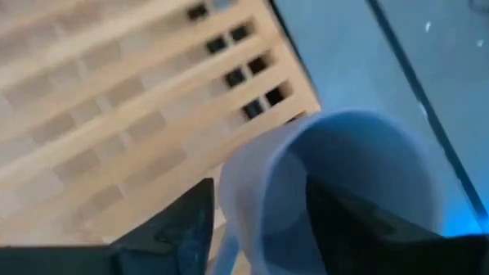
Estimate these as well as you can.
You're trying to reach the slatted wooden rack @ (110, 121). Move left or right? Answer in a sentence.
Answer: Aligning the TCP with the slatted wooden rack @ (110, 121) requires a shift to the left.
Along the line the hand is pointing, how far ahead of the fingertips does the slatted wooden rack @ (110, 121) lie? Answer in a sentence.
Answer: Projected onto the approach axis, the distance from the fingertips to the slatted wooden rack @ (110, 121) comes to 8.2 centimetres.
